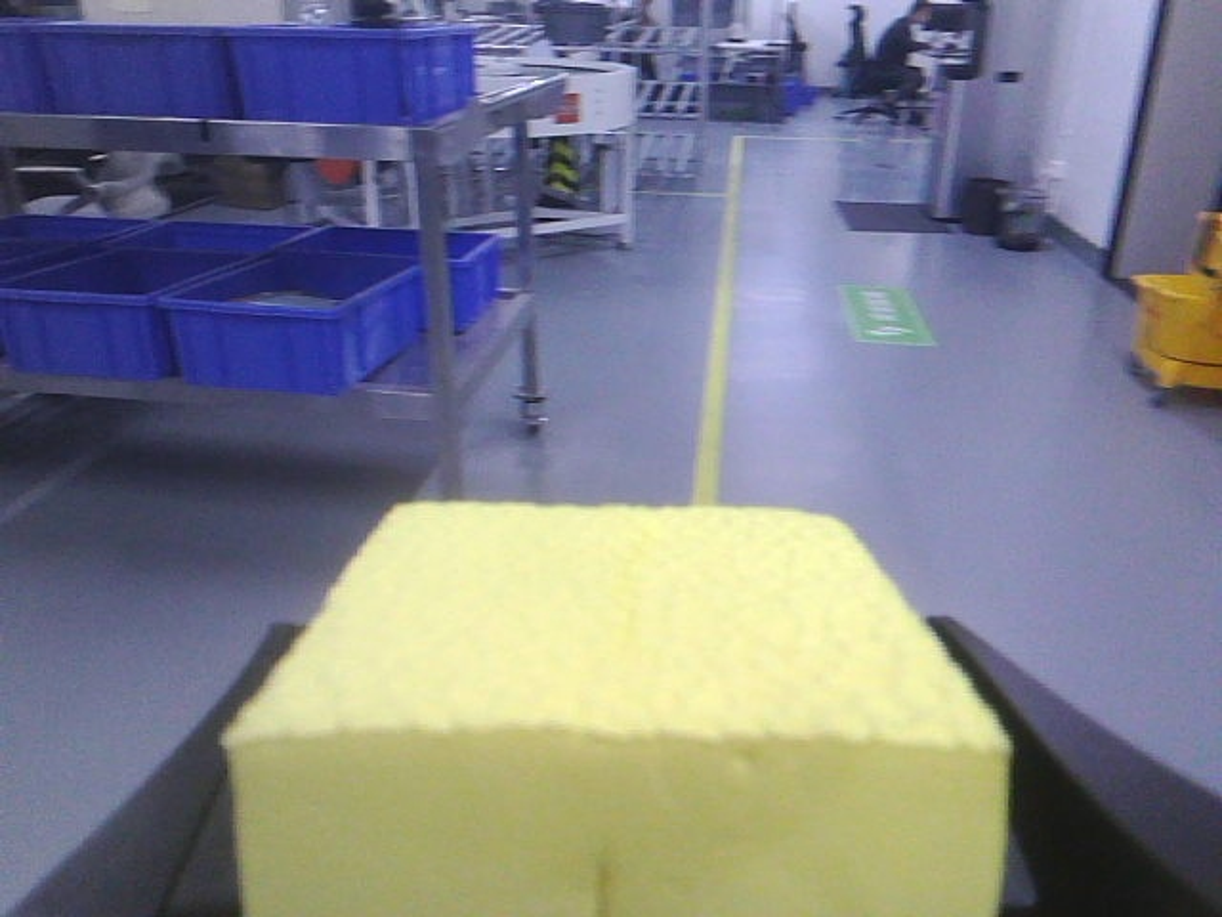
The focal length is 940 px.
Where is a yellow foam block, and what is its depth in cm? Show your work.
Position in the image: (621, 690)
Endpoints: (243, 709), (990, 709)
Span in pixels = 990 − 243 = 747 px
True span ≈ 5.9 cm
Distance from the camera = focal length × true span / span in pixels = 940 × 5.9 / 747 = 7.4 cm
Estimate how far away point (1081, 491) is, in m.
2.20
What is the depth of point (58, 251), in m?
2.14
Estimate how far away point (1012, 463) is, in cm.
233.5
